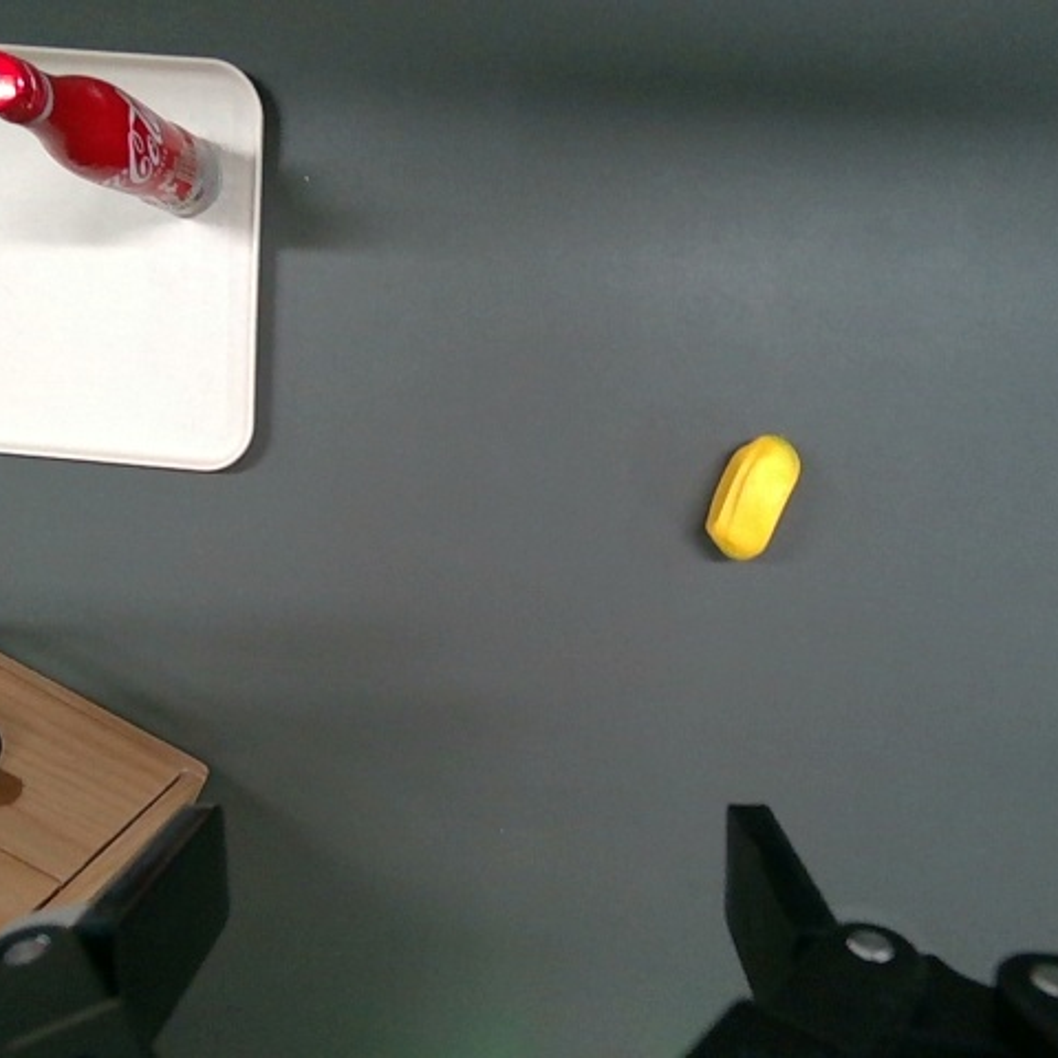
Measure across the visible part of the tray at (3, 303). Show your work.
True size ~ 26.8 cm
Edge pixels: (13, 452), (41, 50)
Size in the image = sqrt((41 - 13)**2 + (452 - 50)**2) = 403 px
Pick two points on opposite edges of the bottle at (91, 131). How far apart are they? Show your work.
True size ~ 5.1 cm
Edge pixels: (68, 169), (118, 88)
Size in the image = sqrt((118 - 68)**2 + (169 - 88)**2) = 95 px
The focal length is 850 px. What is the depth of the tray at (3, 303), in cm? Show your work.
Distance = focal length * true size / size in the image = 850 * 26.8 / 403 = 56.5 cm
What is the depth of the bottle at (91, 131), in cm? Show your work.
Distance = focal length * true size / size in the image = 850 * 5.1 / 95 = 45.6 cm
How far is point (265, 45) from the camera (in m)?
0.55
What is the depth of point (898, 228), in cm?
54.5
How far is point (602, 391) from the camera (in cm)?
57.1
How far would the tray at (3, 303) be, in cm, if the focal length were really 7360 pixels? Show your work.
Distance = focal length * true size / size in the image = 7360 * 26.8 / 403 = 489.4 cm
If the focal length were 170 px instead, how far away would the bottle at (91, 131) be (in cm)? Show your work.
Distance = focal length * true size / size in the image = 170 * 5.1 / 95 = 9.1 cm
